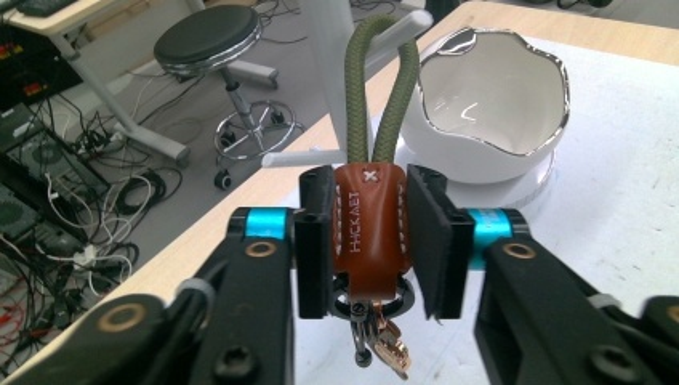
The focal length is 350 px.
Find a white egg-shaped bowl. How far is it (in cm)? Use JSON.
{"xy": [498, 105], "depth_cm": 30.7}
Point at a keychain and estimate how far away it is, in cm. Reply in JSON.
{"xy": [365, 230], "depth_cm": 9.8}
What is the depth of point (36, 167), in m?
1.216
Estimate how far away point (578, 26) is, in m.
0.472
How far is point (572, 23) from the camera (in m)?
0.478
